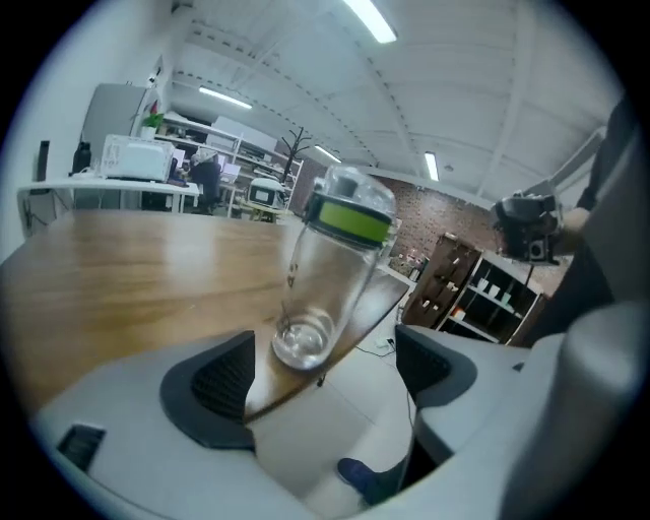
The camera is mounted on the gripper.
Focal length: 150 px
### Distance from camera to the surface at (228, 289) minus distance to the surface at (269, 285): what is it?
around -0.05 metres

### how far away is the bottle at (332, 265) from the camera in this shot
around 0.12 metres

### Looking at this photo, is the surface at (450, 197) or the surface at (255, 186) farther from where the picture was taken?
the surface at (450, 197)

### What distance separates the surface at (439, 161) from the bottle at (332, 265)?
around 4.35 metres

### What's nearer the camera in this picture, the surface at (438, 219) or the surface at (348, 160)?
the surface at (438, 219)

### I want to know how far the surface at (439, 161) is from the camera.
around 2.74 metres

